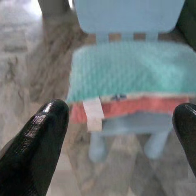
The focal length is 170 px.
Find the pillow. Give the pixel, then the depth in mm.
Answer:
[142, 71], 470 mm

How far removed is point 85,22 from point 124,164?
62.4 cm

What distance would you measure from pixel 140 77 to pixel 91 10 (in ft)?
0.923

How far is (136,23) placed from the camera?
573 mm

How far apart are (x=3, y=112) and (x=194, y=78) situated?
3.160ft

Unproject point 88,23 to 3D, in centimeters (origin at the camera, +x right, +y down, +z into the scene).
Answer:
(-3.4, -25.6, 57.2)

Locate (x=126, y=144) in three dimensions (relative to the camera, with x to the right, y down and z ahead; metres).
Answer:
(0.143, 0.236, 0.818)

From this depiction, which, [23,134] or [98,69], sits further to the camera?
[98,69]

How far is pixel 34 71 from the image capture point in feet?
3.762

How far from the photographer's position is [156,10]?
54.4cm

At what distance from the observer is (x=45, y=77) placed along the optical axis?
3.639 feet

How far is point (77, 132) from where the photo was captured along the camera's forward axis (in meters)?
0.870

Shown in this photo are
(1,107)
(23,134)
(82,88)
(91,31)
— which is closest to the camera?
(23,134)

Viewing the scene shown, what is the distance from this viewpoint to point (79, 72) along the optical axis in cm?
48.9

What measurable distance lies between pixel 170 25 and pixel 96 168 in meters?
0.675

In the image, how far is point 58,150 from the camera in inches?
3.58

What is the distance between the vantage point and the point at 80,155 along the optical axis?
2.627 ft

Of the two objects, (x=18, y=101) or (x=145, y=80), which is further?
(x=18, y=101)
